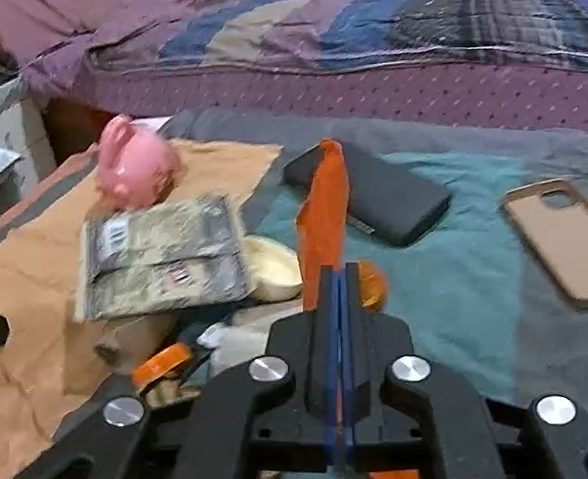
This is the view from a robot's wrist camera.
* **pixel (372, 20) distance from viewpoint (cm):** 98.9
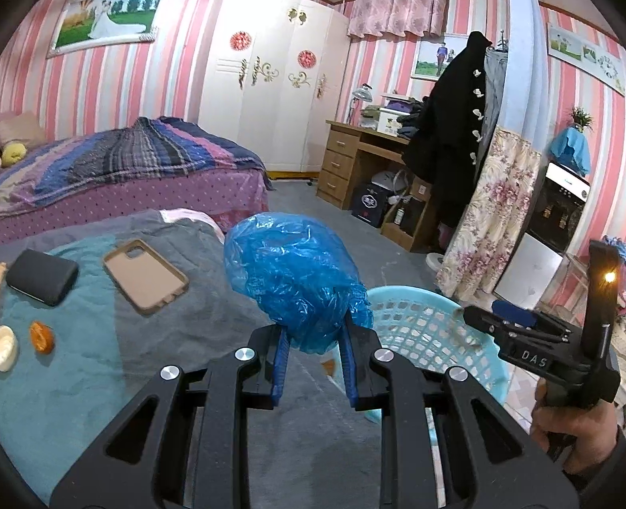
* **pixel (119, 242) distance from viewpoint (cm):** 30.0
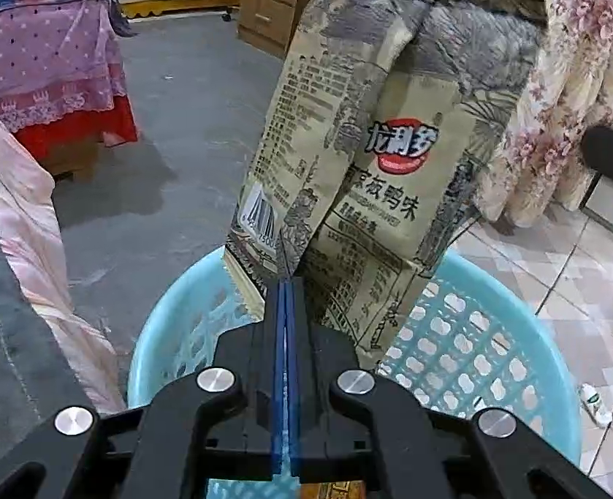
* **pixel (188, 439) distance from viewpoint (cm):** 6.5
